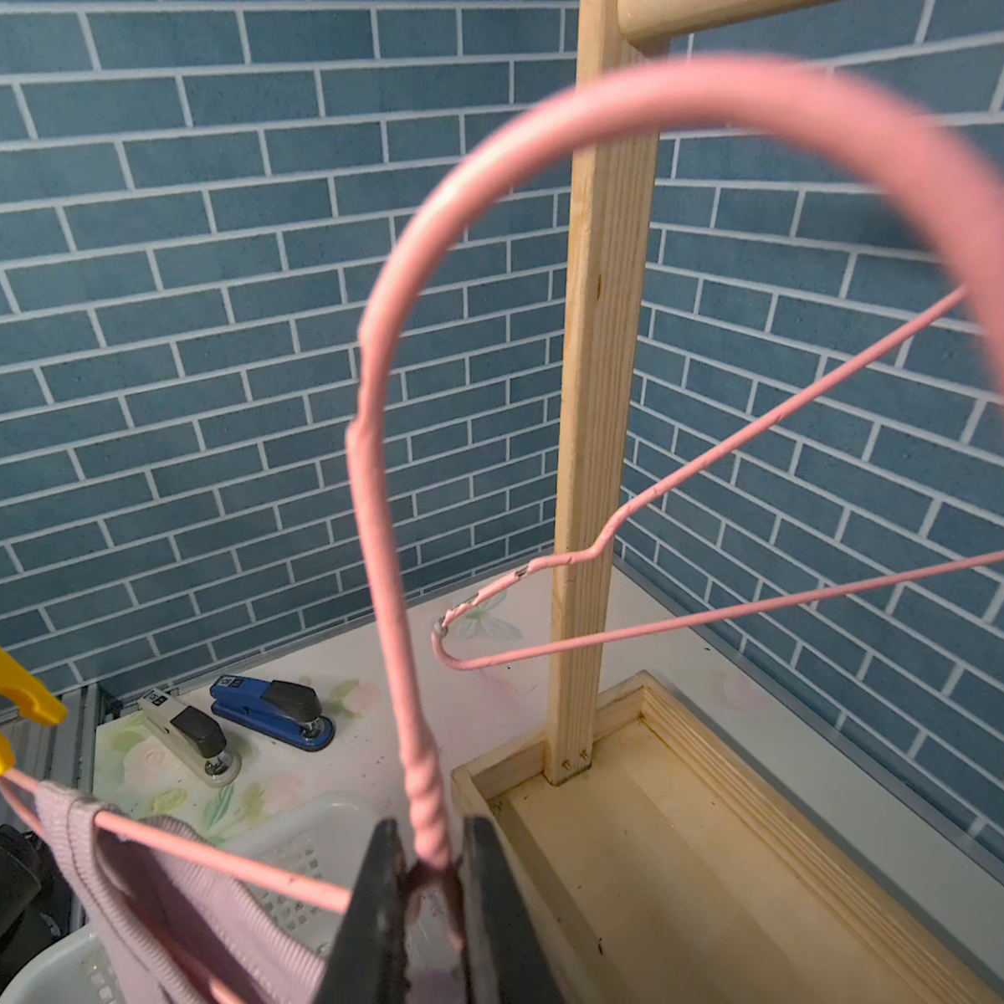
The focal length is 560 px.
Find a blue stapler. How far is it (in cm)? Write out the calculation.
Pixel: (270, 705)
Edge pixels: (214, 682), (334, 729)
Size in the image = sqrt((334 - 214)^2 + (729 - 682)^2) = 129 px
True size: about 14.9 cm
Depth = focal length * true size / size in the image = 560 * 14.9 / 129 = 64.7 cm
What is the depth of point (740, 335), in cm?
59.4
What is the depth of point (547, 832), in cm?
52.0
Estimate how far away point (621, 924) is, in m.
0.458
